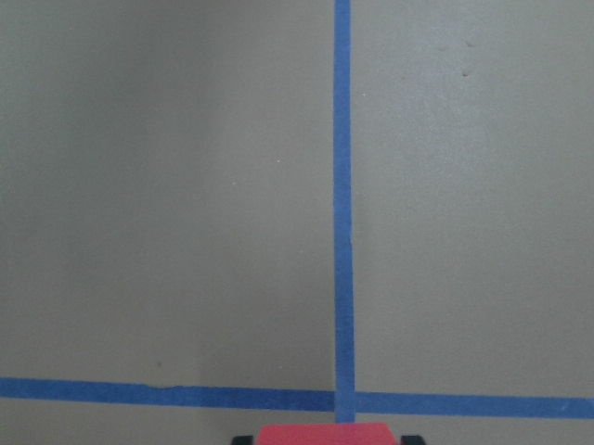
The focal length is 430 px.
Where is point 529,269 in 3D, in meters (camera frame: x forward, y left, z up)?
(0.228, -0.123, -0.024)

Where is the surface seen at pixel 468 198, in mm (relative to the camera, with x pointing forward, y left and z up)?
(238, -95, 14)

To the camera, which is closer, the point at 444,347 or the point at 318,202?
the point at 444,347

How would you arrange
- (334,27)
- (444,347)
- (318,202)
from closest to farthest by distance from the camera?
1. (444,347)
2. (318,202)
3. (334,27)

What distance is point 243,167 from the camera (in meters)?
0.248

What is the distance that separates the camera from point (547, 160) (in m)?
0.242

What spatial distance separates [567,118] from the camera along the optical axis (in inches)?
9.72

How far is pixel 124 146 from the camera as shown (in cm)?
25.4

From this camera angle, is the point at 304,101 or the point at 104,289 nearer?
the point at 104,289

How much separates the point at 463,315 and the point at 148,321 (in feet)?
0.547

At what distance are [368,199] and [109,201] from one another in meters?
0.148

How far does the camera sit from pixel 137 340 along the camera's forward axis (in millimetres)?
229

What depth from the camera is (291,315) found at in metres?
0.228

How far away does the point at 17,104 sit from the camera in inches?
10.39

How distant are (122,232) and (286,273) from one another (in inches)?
3.75

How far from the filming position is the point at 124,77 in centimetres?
26.5

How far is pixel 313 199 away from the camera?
24.2 centimetres

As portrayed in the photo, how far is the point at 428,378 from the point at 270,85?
0.611 feet

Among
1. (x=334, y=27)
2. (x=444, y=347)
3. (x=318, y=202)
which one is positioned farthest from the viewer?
(x=334, y=27)

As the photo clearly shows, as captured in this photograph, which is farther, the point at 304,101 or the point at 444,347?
the point at 304,101

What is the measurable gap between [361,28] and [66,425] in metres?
0.279

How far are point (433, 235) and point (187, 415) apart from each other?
0.160 m

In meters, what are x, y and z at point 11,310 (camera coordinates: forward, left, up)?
(0.235, 0.157, -0.047)
